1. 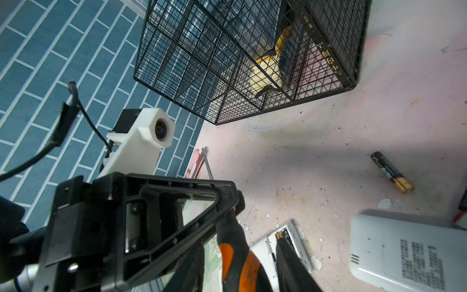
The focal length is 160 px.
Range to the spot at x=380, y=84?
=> That's 204 millimeters.
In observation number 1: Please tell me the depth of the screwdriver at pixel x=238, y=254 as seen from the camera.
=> Looks like 87 millimeters.
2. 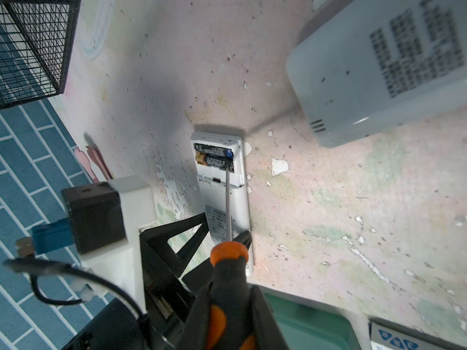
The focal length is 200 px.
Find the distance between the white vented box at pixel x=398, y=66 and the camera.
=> Approximately 81 millimeters.
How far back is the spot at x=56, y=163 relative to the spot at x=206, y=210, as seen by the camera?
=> It's 282 millimeters farther away.
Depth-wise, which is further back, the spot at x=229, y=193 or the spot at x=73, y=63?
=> It would be the spot at x=73, y=63.
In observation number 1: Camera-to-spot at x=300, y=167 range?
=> 248 millimeters, roughly.
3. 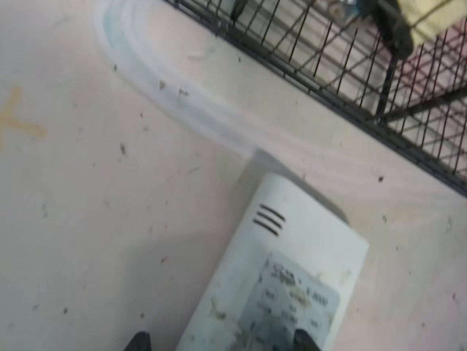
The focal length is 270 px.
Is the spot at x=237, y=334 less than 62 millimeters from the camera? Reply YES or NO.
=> NO
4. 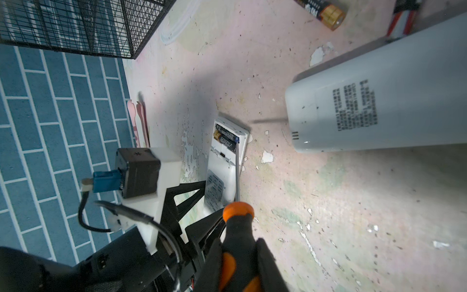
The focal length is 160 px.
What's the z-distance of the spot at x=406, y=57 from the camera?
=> Somewhere near 83 millimeters.
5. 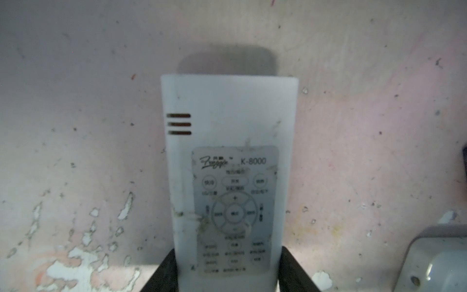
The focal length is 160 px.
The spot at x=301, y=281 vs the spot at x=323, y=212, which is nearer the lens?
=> I'd say the spot at x=301, y=281.
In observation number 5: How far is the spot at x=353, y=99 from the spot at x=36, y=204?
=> Around 173 millimeters, point to point.
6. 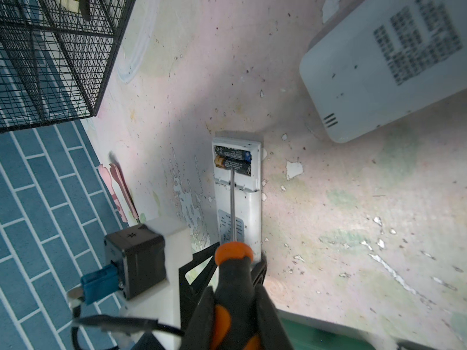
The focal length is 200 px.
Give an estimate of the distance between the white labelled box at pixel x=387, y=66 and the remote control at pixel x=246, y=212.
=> It comes to 125 millimeters.
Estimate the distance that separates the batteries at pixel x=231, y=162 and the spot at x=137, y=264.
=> Somewhere around 98 millimeters.
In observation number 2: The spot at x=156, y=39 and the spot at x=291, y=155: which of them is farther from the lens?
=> I think the spot at x=156, y=39.
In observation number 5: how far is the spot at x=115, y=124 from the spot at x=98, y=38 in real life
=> 34 millimeters
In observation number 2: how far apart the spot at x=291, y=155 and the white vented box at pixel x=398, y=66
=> Around 73 millimeters.
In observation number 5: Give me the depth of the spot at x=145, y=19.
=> Estimated at 71 millimeters.
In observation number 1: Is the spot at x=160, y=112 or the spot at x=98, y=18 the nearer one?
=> It looks like the spot at x=160, y=112 is nearer.
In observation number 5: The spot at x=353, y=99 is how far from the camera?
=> It's 89 millimeters away.
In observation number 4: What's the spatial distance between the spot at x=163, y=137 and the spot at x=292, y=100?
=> About 333 millimeters.
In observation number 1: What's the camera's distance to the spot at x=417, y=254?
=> It's roughly 125 millimeters from the lens.
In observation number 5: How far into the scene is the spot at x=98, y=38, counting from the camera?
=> Estimated at 70 millimeters.
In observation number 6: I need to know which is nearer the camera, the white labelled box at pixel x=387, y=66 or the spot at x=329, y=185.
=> the white labelled box at pixel x=387, y=66
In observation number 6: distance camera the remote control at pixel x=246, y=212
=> Estimated at 171 millimeters.
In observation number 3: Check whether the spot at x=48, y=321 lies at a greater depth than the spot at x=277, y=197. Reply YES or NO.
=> NO
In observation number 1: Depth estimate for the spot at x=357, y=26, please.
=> 226 millimeters or so.
